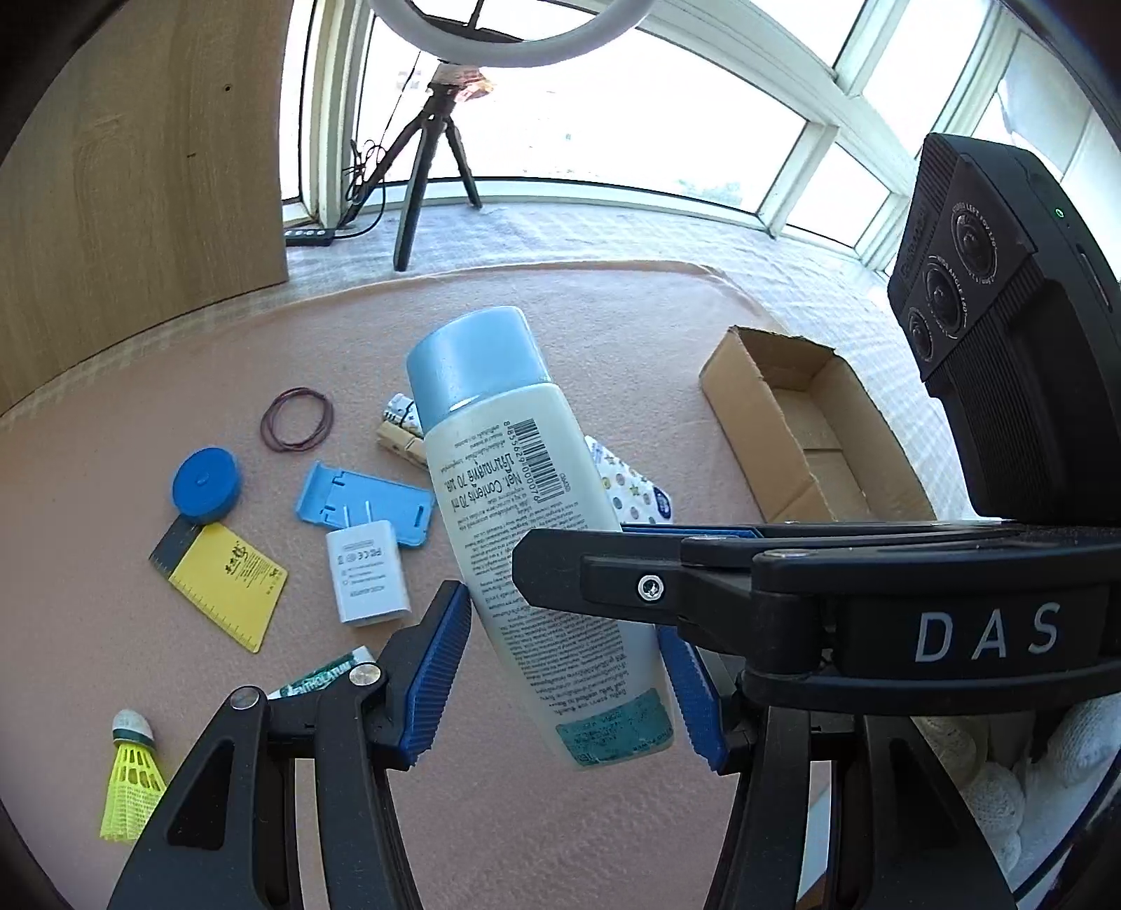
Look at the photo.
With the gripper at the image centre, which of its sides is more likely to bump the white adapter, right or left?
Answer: left
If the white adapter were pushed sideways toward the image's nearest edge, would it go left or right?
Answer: left
